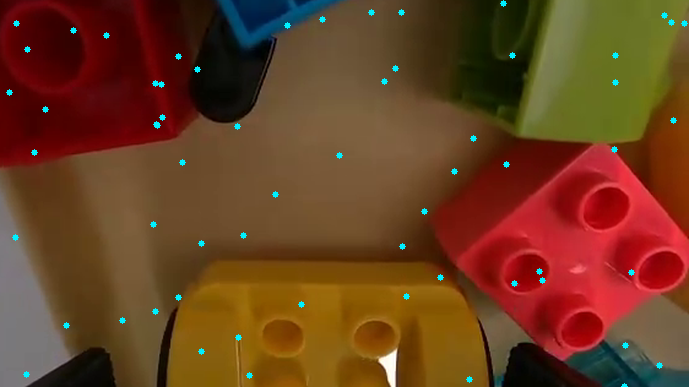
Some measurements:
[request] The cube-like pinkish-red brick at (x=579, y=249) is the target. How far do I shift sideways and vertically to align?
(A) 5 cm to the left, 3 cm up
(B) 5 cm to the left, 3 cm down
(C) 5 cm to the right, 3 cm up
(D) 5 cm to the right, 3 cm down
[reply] (C) 5 cm to the right, 3 cm up
